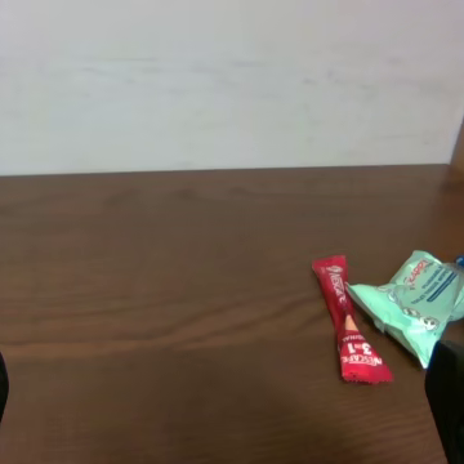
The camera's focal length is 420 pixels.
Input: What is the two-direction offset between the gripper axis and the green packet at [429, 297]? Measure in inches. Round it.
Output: 7 in to the right, 5 in down
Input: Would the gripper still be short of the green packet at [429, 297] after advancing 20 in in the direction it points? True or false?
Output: False
